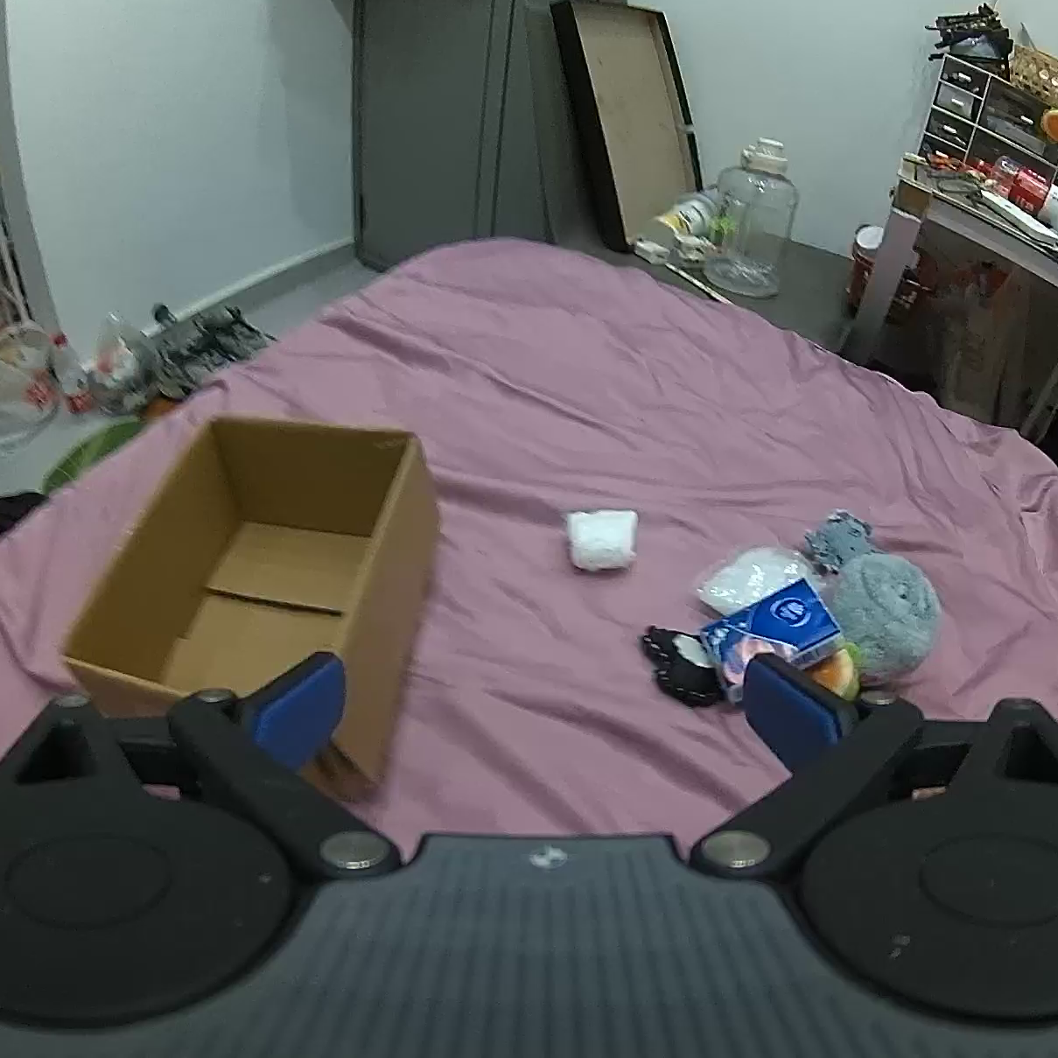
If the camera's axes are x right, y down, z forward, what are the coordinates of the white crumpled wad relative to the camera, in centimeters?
(3.6, 2.3, 41.5)

